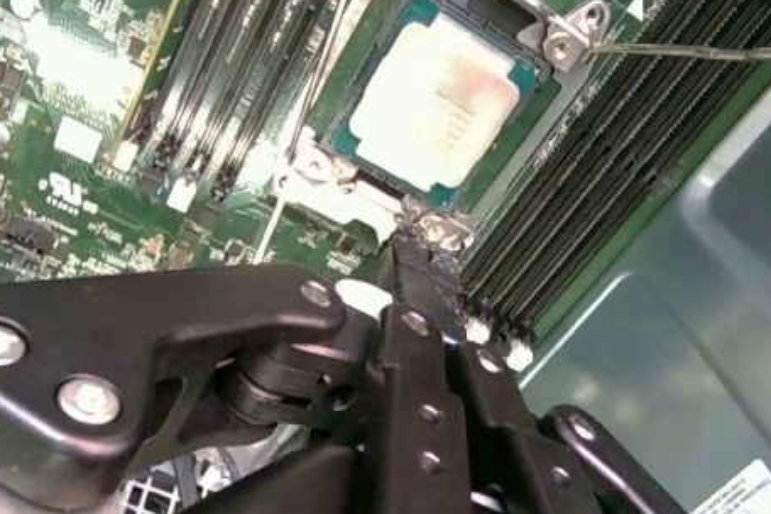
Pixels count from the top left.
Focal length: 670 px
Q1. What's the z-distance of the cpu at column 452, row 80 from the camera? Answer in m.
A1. 0.203

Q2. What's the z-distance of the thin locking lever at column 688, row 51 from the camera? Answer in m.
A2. 0.162

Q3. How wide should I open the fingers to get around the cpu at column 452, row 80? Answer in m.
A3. 0.044

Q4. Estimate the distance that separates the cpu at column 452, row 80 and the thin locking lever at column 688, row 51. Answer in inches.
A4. 2.6

